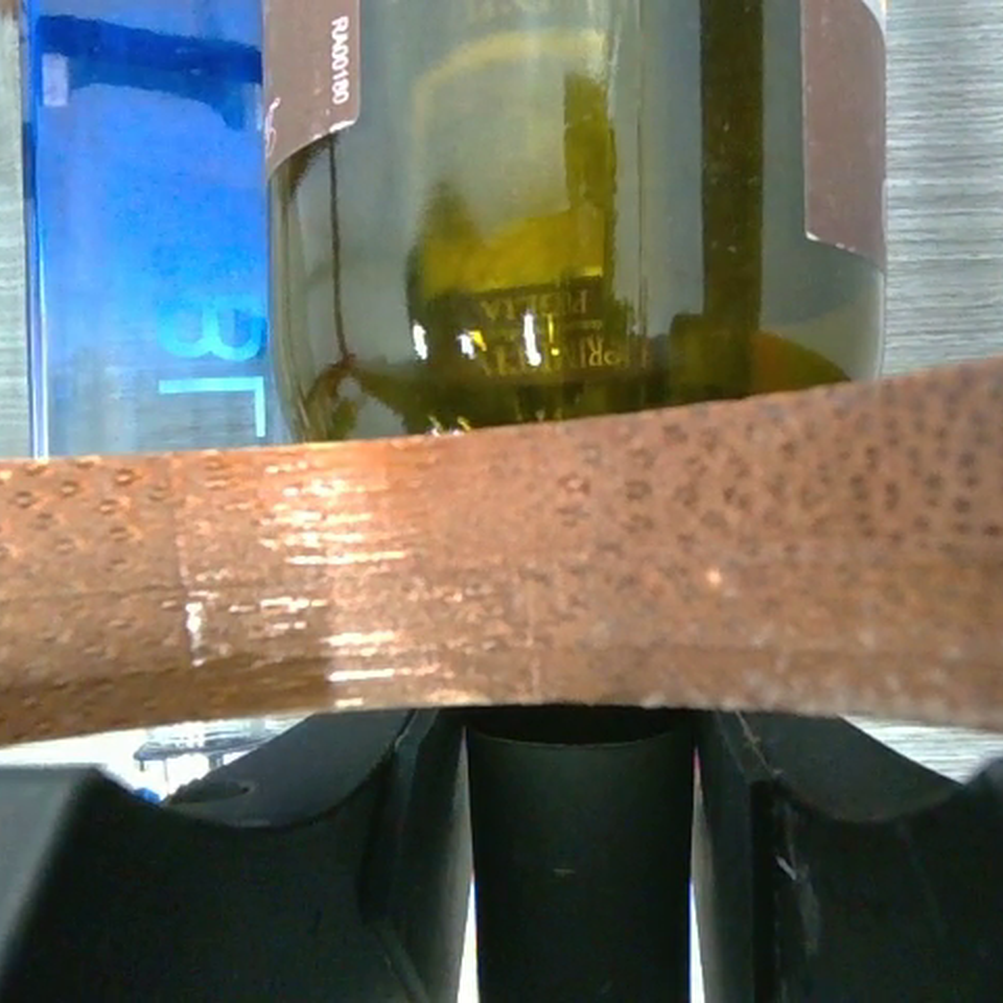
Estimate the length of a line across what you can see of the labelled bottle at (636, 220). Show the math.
Physical span ≈ 6.3 cm
Edges: (270, 220), (880, 220)
Span in the image = 880 - 270 = 610 px
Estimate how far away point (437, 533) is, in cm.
6.5
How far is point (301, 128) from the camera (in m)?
0.088
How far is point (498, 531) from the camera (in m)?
0.064
